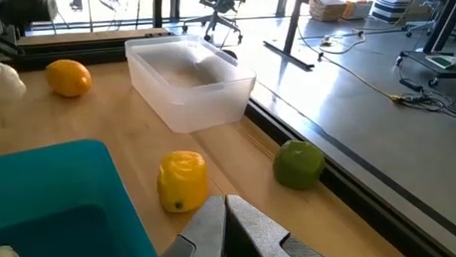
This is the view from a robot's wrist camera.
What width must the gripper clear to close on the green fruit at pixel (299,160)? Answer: The real width of the green fruit at pixel (299,160) is roughly 47 mm.
